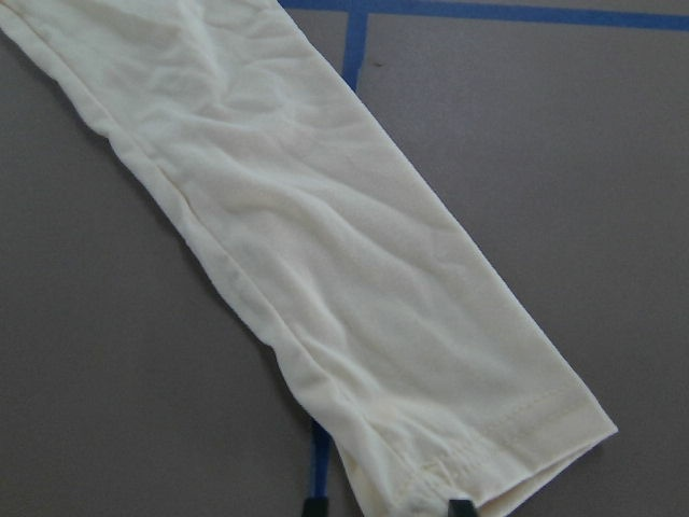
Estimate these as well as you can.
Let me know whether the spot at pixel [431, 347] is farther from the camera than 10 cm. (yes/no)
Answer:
Yes.
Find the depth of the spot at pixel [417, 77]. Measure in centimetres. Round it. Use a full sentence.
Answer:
The spot at pixel [417, 77] appears at a camera distance of 24 cm.
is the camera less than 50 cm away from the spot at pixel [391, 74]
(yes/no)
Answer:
Yes.
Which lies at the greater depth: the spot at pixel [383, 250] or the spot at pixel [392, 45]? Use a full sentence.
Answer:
Given the spot at pixel [383, 250] and the spot at pixel [392, 45], the farther one from the lens is the spot at pixel [392, 45].
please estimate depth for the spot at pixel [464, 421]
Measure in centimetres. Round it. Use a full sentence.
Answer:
The z-distance from the camera to the spot at pixel [464, 421] is 18 cm.
